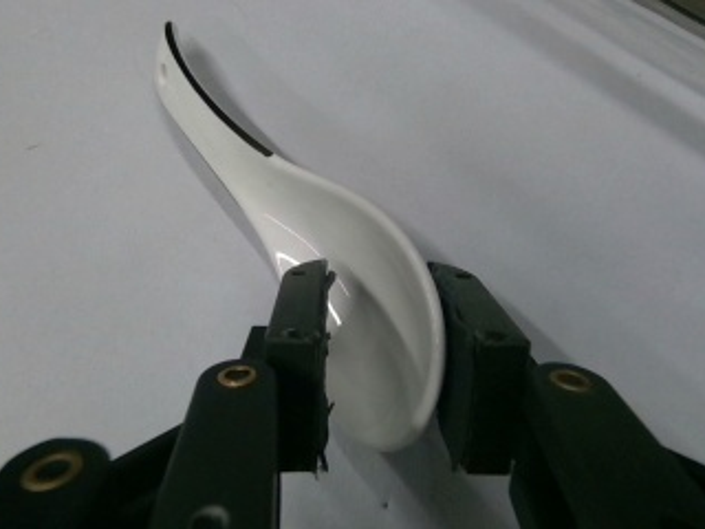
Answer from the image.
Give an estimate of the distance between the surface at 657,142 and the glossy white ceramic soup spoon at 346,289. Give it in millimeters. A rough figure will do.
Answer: 90
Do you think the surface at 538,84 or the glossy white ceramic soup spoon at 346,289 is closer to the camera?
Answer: glossy white ceramic soup spoon at 346,289
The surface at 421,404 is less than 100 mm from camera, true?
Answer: yes
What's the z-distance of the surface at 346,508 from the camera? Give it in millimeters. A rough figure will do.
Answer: 100
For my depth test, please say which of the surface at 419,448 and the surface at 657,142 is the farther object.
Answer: surface at 657,142
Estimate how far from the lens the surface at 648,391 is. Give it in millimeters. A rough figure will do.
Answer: 102
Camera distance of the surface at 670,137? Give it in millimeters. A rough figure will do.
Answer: 123
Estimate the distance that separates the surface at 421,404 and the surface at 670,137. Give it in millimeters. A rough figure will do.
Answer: 98
